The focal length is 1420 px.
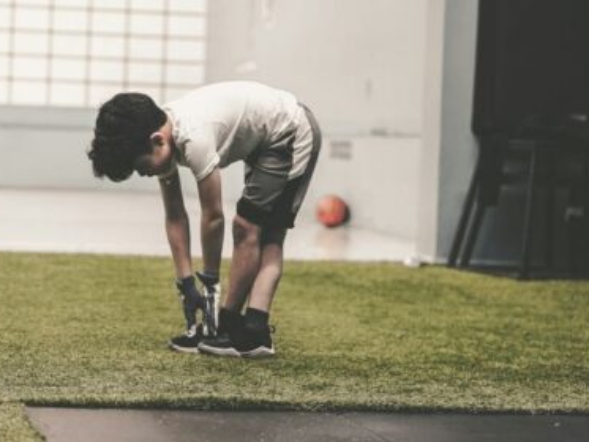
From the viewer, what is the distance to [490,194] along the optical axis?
6.15 meters

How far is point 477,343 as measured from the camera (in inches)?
156

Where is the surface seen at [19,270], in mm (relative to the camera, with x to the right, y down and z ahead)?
(-1044, 188, 5352)

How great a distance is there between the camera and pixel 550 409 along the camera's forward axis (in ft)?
9.94

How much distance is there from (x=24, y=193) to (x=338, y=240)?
4.47 m

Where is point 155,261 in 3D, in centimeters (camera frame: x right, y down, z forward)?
(-59, 17, 598)

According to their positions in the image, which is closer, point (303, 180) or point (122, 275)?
point (303, 180)

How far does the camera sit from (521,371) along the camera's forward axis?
3.52 metres

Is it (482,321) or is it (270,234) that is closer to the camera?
(270,234)

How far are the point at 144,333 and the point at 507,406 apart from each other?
1206 mm

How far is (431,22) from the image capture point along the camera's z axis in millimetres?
6495

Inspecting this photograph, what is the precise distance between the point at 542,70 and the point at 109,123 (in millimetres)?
3276

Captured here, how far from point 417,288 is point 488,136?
1040 millimetres

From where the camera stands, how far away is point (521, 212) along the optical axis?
648 centimetres

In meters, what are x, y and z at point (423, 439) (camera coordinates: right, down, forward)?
(0.24, 0.41, 2.66)

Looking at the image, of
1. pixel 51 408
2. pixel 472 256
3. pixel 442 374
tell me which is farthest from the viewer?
pixel 472 256

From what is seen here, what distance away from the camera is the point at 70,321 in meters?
4.03

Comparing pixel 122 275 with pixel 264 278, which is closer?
pixel 264 278

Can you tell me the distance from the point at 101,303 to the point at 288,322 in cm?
65

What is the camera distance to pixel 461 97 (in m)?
6.40

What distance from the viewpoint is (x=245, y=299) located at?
360cm

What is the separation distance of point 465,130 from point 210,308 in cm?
306

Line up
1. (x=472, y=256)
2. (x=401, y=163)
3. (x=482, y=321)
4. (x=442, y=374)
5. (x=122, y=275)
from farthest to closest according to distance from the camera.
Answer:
(x=401, y=163), (x=472, y=256), (x=122, y=275), (x=482, y=321), (x=442, y=374)
